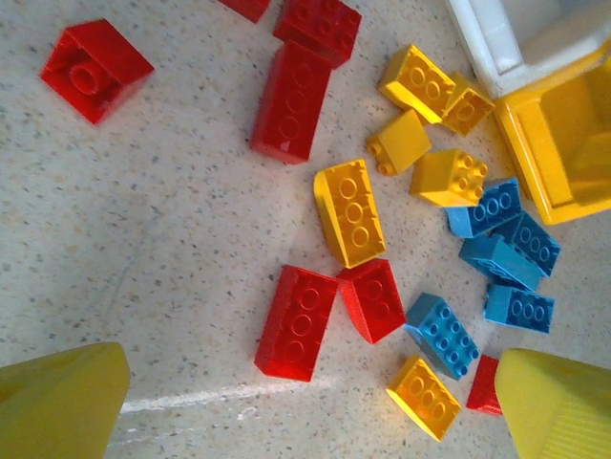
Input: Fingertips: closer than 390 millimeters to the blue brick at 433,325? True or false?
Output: true
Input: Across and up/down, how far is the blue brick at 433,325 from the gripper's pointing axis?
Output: 89 millimeters right, 112 millimeters down
